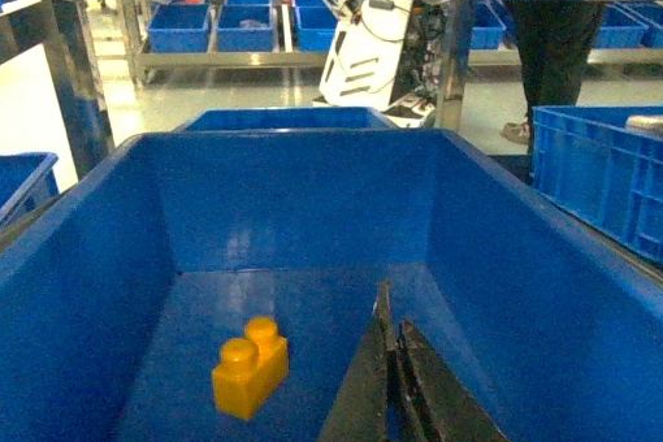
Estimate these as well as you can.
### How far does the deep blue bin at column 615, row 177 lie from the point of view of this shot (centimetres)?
About 77.4 centimetres.

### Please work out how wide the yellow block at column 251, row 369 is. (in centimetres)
7.4 centimetres wide.

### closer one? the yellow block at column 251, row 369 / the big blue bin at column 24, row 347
The closer one is the big blue bin.

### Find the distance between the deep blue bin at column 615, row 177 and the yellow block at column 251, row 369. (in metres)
Around 0.624 metres.

